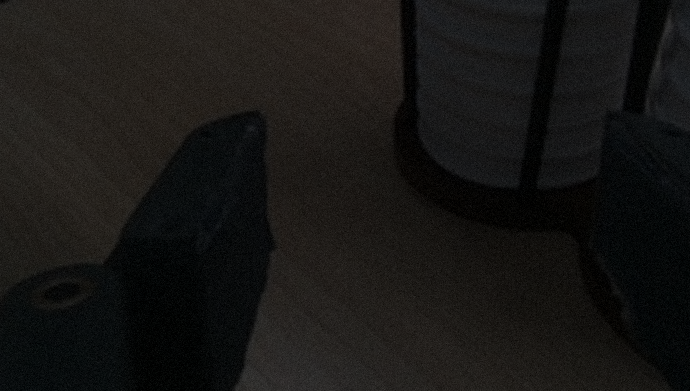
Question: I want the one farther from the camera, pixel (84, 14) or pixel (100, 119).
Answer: Pixel (84, 14) is the farther one.

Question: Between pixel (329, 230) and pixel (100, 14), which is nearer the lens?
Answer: Pixel (329, 230) is closer to the camera.

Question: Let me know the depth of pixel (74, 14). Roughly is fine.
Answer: About 429 mm from the camera.

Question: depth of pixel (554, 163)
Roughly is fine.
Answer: Around 252 mm.

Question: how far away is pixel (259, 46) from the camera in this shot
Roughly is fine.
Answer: About 384 mm.

